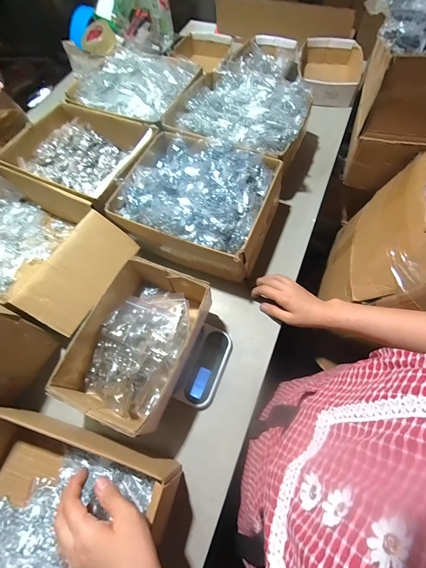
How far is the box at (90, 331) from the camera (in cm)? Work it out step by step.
Edges: (165, 266), (95, 420)
Physical span ≈ 29.6 cm
Apparent span = √((165 − 95)² + (420 − 266)²) = 169 px
Focal length ≈ 270 px
Depth = focal length × physical span ÷ apparent span = 270 × 29.6 ÷ 169 = 47.3 cm
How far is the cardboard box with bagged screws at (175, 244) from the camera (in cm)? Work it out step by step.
Edges: (116, 189), (266, 237)
Physical span ≈ 34.5 cm
Apparent span = √((266 − 116)² + (237 − 189)²) = 157 px
Depth = focal length × physical span ÷ apparent span = 270 × 34.5 ÷ 157 = 59.3 cm
